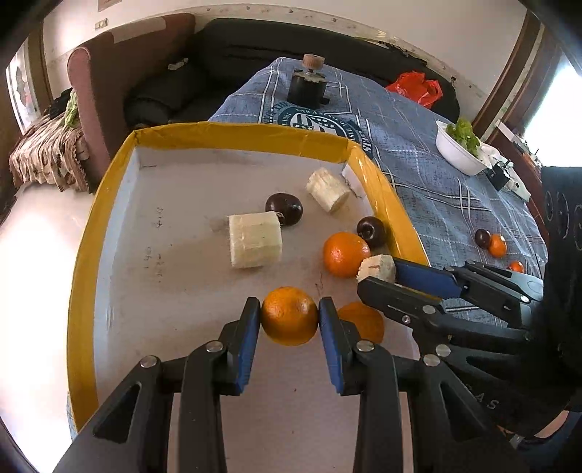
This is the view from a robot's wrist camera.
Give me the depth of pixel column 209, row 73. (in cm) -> around 106.6 cm
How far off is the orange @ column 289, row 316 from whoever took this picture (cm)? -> around 10.9 cm
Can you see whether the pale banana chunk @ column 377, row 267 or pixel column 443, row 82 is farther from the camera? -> pixel column 443, row 82
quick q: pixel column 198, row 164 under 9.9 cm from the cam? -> no
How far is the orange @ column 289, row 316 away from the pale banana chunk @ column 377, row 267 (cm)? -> around 6.6 cm
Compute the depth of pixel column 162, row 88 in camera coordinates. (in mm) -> around 797 mm
